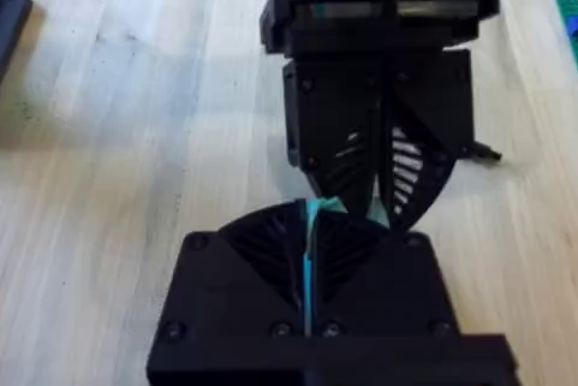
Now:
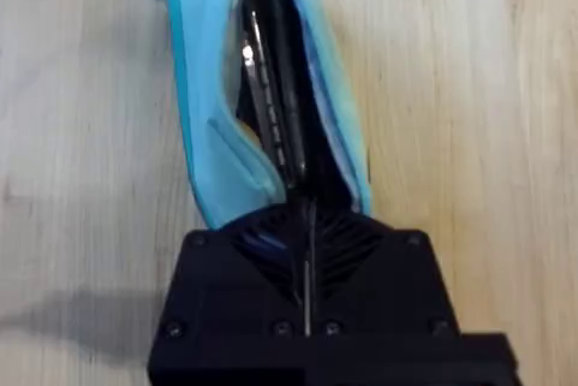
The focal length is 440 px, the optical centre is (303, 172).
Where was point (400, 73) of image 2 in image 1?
[558, 379]
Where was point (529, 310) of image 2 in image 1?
out of view
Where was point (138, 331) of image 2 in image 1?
out of view
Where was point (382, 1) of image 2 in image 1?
[524, 291]
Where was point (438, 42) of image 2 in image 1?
out of view
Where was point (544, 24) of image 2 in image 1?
out of view
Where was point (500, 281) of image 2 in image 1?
out of view
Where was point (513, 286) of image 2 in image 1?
out of view
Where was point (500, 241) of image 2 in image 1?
out of view
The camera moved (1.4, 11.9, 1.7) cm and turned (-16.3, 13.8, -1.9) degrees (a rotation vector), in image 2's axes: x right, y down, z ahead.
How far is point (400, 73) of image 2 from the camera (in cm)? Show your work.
Match in image 1: (558, 379)
Lens distortion: small
With the camera's turn undone = (558, 379) rotated by (16.3, -13.8, 1.9) degrees = (413, 234)
Parallax in y = 234 - 73 = 161 px
Pixels from centre = 234 - 172 = 62 px
Depth = (focal length * move down - pixels from centre * move ahead) / parallax = (440 * 11.9 - 62 * 1.7) / 161 = (5236 - 105.4) / 161 = 5130.6 / 161 = 31.9 cm
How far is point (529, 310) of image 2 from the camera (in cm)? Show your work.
Match in image 1: out of view, so can't triangulate
Estimated depth ~ 32.0 cm
